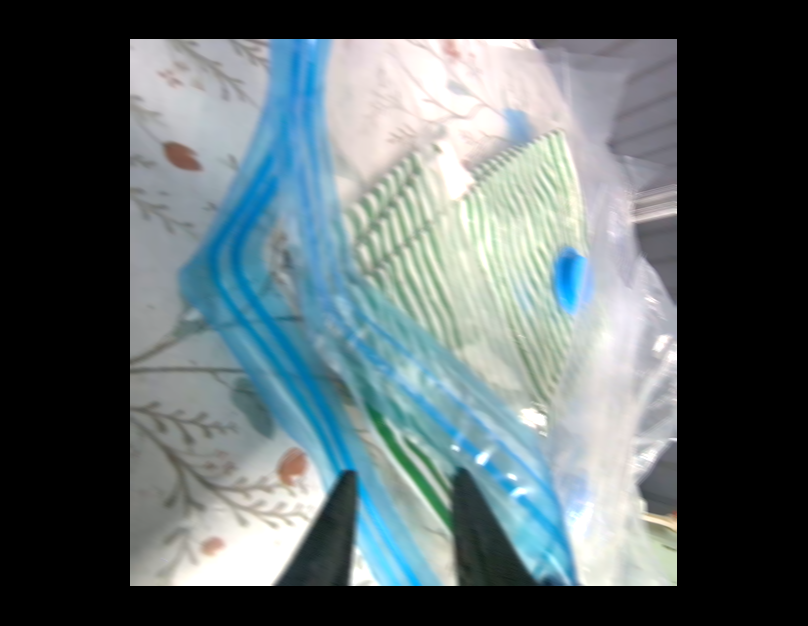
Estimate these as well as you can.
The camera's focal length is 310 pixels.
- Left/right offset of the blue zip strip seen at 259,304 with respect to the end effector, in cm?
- 5.1 centimeters to the left
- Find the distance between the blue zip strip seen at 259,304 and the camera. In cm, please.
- 10.9 centimeters
